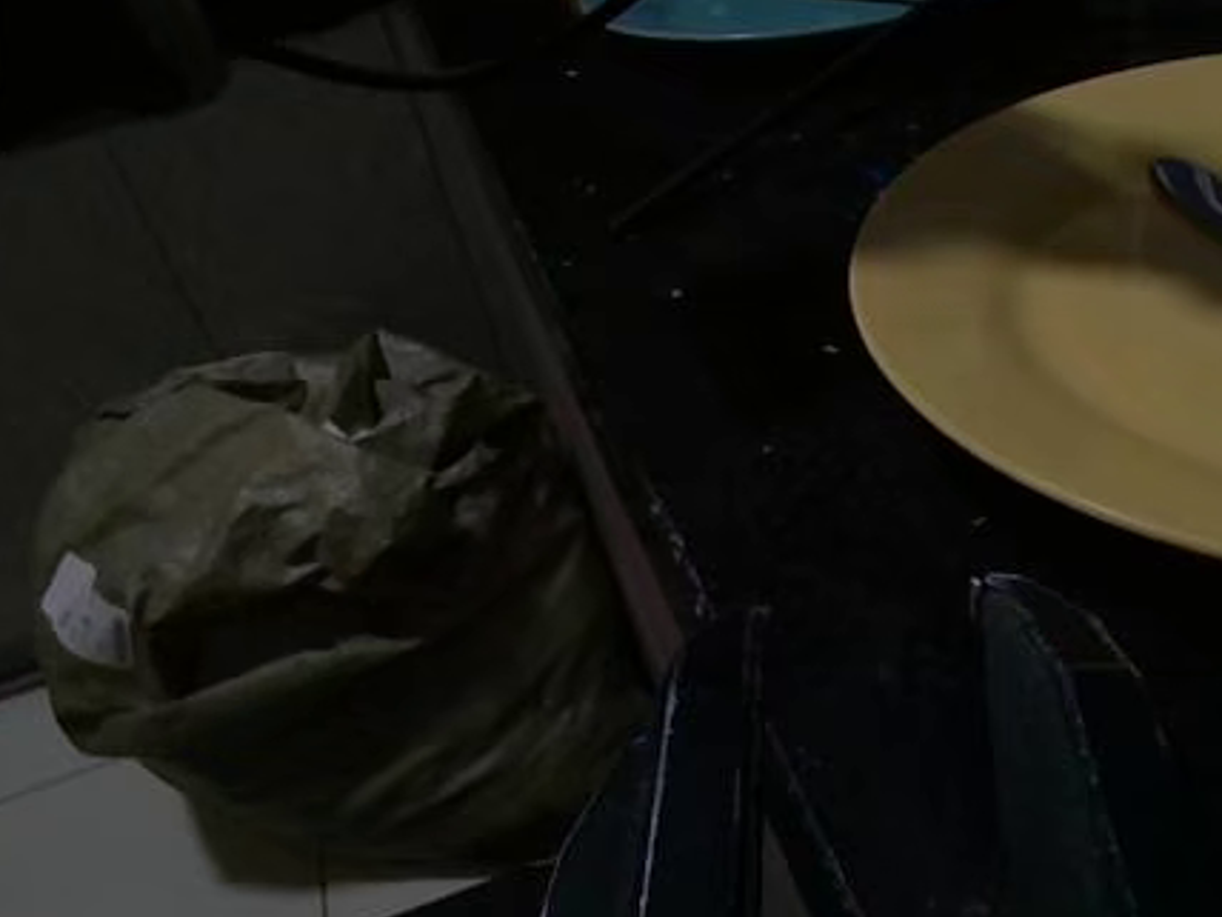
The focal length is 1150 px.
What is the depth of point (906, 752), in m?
0.175
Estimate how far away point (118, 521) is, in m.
0.968
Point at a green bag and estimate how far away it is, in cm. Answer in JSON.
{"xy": [326, 598], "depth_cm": 95.1}
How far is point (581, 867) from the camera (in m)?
0.075
